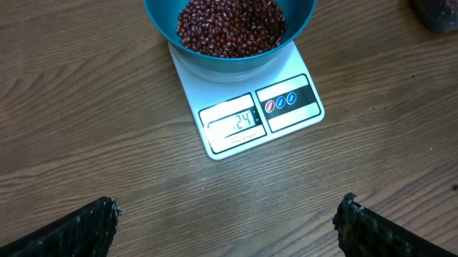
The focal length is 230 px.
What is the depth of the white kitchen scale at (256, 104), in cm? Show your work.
Actual size: about 14.9 cm
Edges: (190, 104), (302, 62)
Apparent size = sqrt((302 - 190)^2 + (104 - 62)^2) = 120 px
Depth = focal length * actual size / apparent size = 230 * 14.9 / 120 = 28.6 cm
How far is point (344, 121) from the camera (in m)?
0.297
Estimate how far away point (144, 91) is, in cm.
30.3
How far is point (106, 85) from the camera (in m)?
0.305
